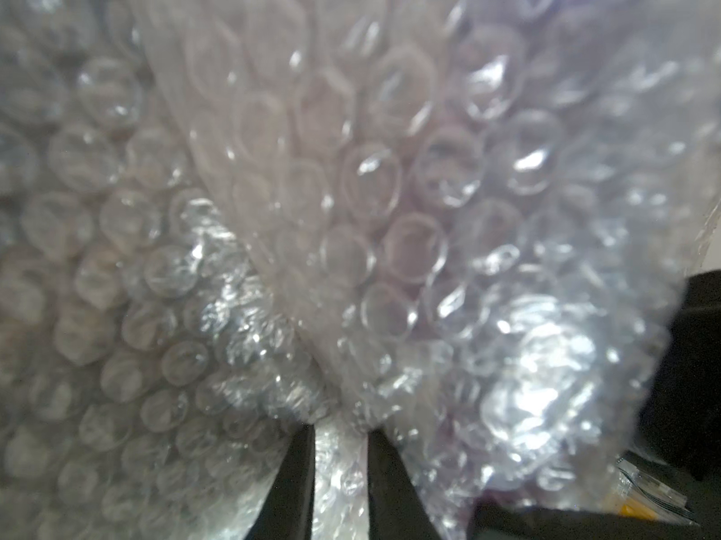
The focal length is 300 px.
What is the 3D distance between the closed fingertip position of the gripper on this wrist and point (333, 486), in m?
0.02

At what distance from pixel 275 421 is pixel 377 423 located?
2.8 centimetres

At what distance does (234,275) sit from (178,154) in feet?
0.09

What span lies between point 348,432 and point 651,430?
0.349ft

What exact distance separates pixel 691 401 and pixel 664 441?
0.062ft

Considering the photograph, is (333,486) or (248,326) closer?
(248,326)

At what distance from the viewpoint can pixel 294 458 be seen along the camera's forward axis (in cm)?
7.7

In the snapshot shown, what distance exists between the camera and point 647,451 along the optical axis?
11.9 centimetres

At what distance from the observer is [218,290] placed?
66mm

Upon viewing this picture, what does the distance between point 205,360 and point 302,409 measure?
0.03 meters

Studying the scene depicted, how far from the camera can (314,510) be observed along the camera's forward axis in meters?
0.10

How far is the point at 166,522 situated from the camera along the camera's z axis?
71 millimetres

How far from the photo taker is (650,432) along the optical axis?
113 mm

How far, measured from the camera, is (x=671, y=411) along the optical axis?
0.352 ft

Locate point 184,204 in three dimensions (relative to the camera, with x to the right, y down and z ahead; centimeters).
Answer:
(-3.6, -1.3, 6.0)

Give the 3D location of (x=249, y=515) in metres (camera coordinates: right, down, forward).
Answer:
(-0.032, 0.066, 0.085)

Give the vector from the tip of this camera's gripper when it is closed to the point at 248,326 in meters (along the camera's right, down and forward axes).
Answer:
(-0.021, -0.037, -0.024)

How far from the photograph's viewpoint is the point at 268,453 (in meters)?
0.08

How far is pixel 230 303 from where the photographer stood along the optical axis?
6.8cm

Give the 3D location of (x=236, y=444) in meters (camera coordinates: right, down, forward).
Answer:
(-0.032, 0.043, 0.076)

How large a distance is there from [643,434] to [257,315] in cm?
13.9
